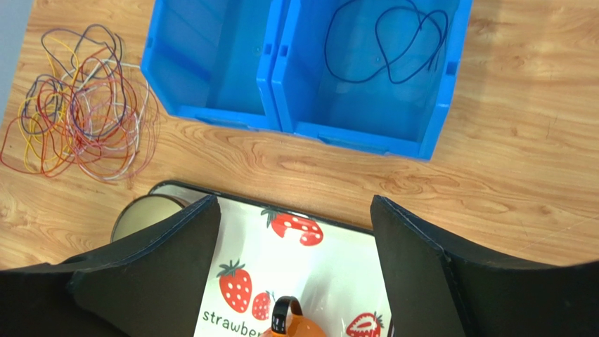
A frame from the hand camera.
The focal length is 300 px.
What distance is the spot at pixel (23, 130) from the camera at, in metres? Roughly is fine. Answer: I'd say 0.53m.
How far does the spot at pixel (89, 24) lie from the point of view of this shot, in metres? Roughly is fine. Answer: Roughly 0.51m from the viewpoint.
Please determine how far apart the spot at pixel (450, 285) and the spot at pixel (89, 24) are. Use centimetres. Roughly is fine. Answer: Just about 65cm.
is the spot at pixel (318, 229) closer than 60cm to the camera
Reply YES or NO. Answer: YES
